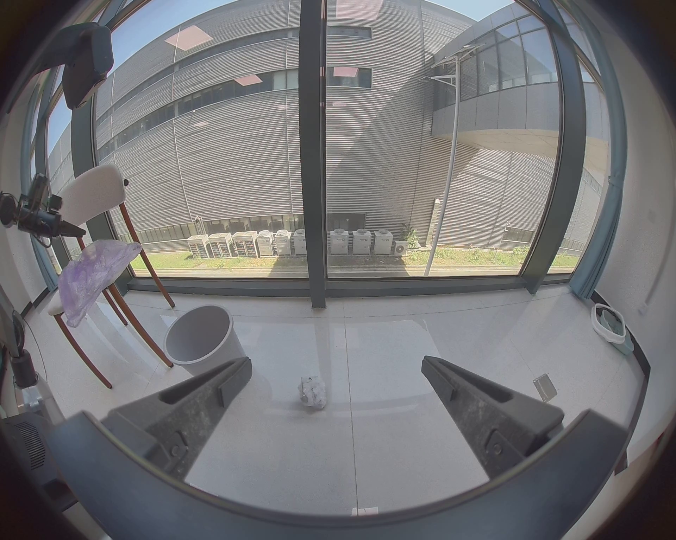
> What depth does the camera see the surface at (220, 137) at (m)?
About 0.572 meters from the camera.
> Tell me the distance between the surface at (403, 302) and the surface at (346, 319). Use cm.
It comes to 30.5 centimeters.
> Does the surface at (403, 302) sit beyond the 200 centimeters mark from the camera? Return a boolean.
False
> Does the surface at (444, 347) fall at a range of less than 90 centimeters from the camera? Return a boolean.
True
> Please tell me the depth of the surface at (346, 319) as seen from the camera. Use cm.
78.3 centimeters, roughly.
